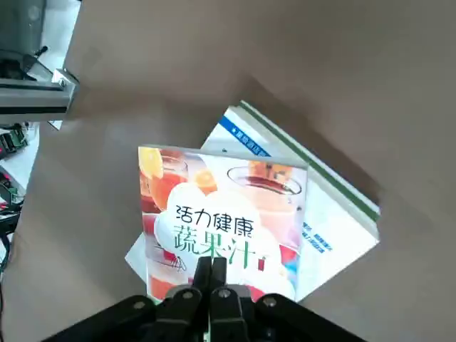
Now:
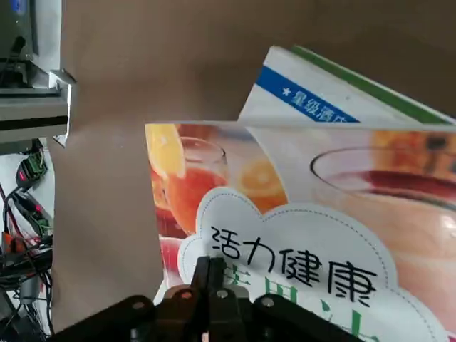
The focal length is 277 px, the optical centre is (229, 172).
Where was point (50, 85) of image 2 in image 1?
[53, 80]
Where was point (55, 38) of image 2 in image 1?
[62, 44]
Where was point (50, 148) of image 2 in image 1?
[42, 129]
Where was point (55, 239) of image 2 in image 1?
[26, 205]
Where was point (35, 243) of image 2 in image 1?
[1, 209]
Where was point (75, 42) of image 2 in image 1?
[84, 54]
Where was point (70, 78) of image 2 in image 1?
[73, 78]
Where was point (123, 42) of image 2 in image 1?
[127, 66]
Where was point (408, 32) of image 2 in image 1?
[294, 109]
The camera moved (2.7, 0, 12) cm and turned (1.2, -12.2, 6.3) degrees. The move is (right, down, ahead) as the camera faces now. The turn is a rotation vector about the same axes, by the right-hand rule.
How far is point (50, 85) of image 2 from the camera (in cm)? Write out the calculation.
Match in image 1: (53, 80)
Lens distortion: small
With the camera's turn undone = (53, 80) rotated by (-1.2, 12.2, -6.3) degrees = (120, 110)
Shift in x = 120 − 50 = 70 px
Pixels from centre = 120 − 229 = -109 px
Depth = (focal length × move right − pixels from centre × move ahead) / shift = (277 × 2.7 − (-109) × 12) / 70 = (747.9 − (-1308)) / 70 = 2055.9 / 70 = 29.4 cm
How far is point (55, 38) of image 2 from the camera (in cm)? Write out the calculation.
Match in image 1: (62, 44)
Lens distortion: small
With the camera's turn undone = (62, 44) rotated by (-1.2, 12.2, -6.3) degrees = (124, 77)
Shift in x = 124 − 55 = 69 px
Pixels from centre = 124 − 229 = -105 px
Depth = (focal length × move right − pixels from centre × move ahead) / shift = (277 × 2.7 − (-105) × 12) / 69 = (747.9 − (-1260)) / 69 = 2007.9 / 69 = 29.1 cm
